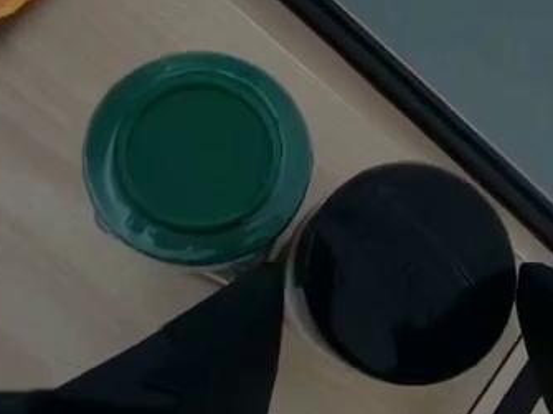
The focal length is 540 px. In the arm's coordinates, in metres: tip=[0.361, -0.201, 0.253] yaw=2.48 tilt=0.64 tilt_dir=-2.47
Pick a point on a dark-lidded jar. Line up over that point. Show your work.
Dark-lidded jar: pixel (403, 272)
Spot straight below the gripper: (401, 284)
Offset right in the image ≈ -0.003 m
Offset up in the image ≈ 0.001 m
Image right, in the arm's axes = (cos(yaw), sin(yaw)) = (cos(2.48), sin(2.48)) = (-0.789, 0.614)
Image up, in the arm's axes = (-sin(yaw), cos(yaw)) = (-0.614, -0.789)
Move = offset right × image right + offset up × image up = -0.003 × (-0.789, 0.614) + 0.001 × (-0.614, -0.789) = (0.002, -0.003) m
New position = tip + move = (0.361, -0.201) + (0.002, -0.003) = (0.363, -0.204) m
Length of the move = √(0.002² + (-0.003)²) = 0.004 m
Lined up before the move (within 0.02 m)? 0.004 < 0.02, so yes
